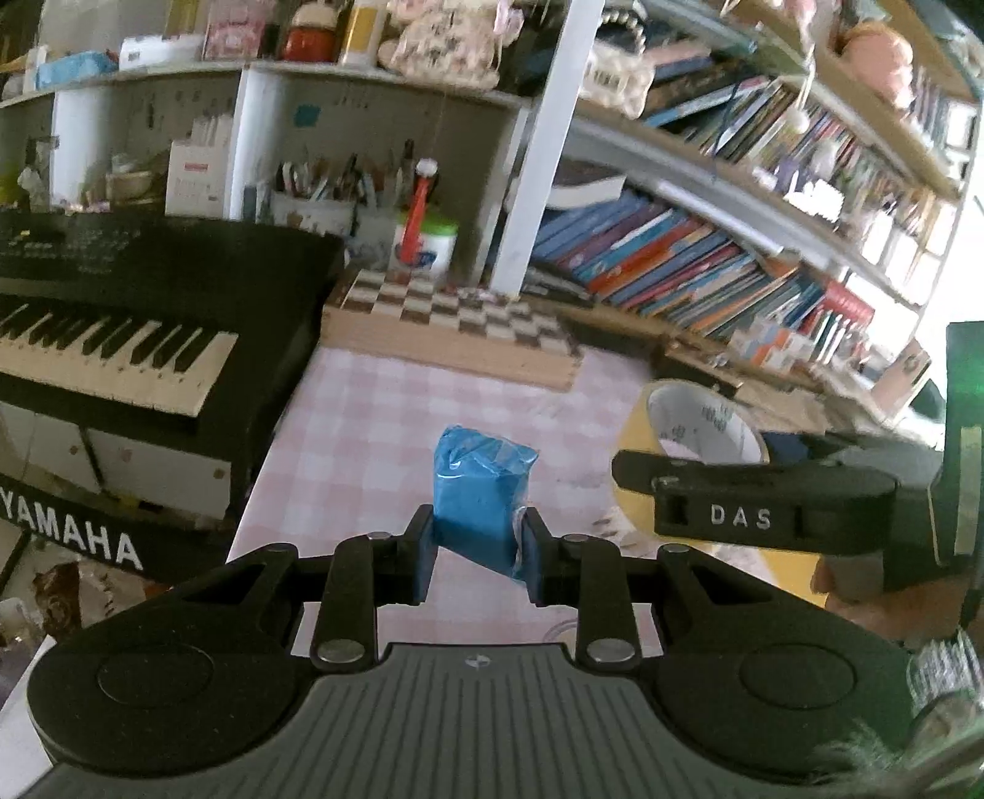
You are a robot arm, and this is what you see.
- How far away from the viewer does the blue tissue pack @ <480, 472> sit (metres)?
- 0.133 m
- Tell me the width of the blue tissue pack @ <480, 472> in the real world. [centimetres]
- 2.6 cm
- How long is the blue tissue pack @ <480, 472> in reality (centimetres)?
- 3.8 cm
